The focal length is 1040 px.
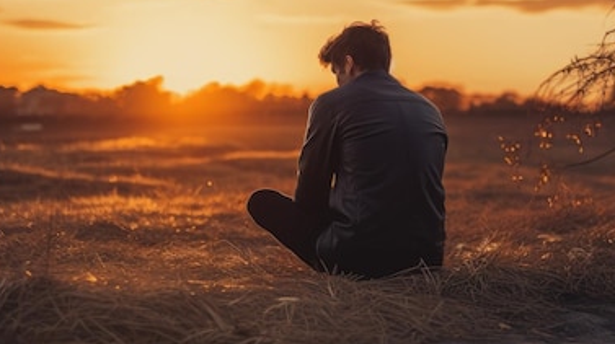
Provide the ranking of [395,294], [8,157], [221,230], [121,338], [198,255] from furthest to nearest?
[8,157], [221,230], [198,255], [395,294], [121,338]

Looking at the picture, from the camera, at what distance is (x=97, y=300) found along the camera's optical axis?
5.10 meters

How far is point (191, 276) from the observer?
23.7 feet

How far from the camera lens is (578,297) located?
6.94m

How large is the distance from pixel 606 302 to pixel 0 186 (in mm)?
11705

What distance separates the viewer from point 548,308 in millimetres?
6373

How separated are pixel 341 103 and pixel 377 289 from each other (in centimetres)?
124

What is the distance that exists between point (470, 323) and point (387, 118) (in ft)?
4.72

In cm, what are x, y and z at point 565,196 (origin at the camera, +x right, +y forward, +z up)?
(248, 983, -24)

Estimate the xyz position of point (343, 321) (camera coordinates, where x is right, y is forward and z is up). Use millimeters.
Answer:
(189, 5457, -786)

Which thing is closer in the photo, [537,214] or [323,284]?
[323,284]

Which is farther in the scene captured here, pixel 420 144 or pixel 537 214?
pixel 537 214

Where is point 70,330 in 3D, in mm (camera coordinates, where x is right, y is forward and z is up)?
(-1059, 4772, -709)

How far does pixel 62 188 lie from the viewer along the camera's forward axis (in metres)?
16.1

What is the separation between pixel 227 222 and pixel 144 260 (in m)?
3.71

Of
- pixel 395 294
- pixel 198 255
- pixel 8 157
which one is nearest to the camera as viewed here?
pixel 395 294

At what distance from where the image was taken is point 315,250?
6.87 m

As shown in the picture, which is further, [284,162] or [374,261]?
[284,162]

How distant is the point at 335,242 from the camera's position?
6.64 metres

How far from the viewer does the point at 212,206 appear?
1392 cm

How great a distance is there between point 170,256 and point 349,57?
2.49 meters

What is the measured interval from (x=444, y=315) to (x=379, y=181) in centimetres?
104

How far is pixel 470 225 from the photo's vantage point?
11905 millimetres
